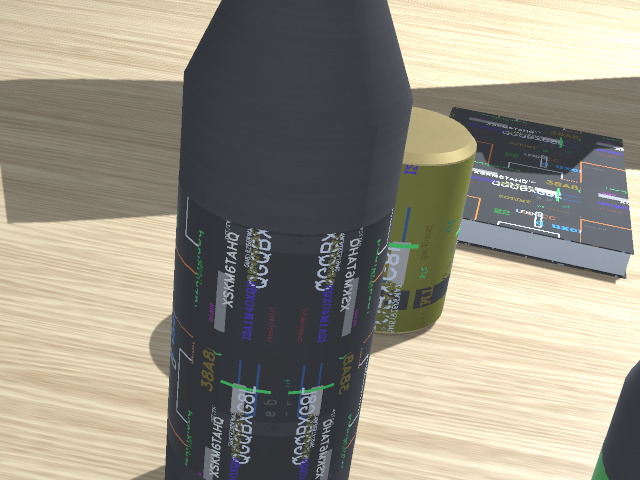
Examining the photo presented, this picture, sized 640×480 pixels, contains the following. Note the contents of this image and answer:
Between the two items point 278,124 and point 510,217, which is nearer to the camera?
point 278,124

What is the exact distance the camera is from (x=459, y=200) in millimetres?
494

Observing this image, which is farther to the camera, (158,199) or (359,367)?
(158,199)

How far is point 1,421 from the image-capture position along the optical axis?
426 mm

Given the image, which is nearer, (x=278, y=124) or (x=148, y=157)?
(x=278, y=124)

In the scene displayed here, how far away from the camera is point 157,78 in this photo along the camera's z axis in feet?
2.738

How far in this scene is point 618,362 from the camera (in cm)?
52.5

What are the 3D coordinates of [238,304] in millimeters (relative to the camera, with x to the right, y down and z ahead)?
(-27, 21, 312)

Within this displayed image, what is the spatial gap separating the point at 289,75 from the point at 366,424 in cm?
22.5

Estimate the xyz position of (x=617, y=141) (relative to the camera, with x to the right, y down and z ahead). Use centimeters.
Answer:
(24.4, -8.1, 77.4)

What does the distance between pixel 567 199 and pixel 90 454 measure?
38.9 centimetres

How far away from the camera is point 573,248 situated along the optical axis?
2.006 ft

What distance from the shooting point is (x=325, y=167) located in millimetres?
287

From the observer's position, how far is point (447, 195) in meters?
0.483

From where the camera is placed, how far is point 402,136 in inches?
12.02

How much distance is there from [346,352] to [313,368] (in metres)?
0.014

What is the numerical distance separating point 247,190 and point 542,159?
473mm
